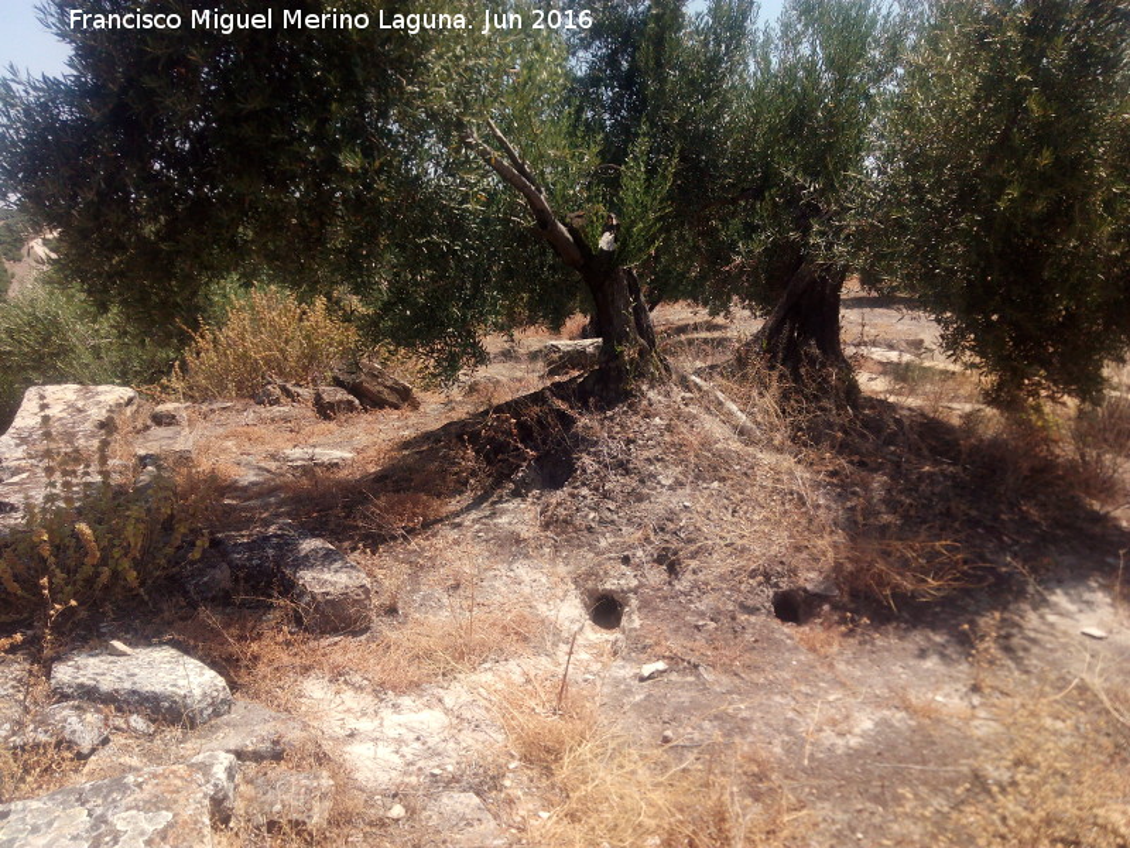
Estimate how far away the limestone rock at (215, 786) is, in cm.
315.4
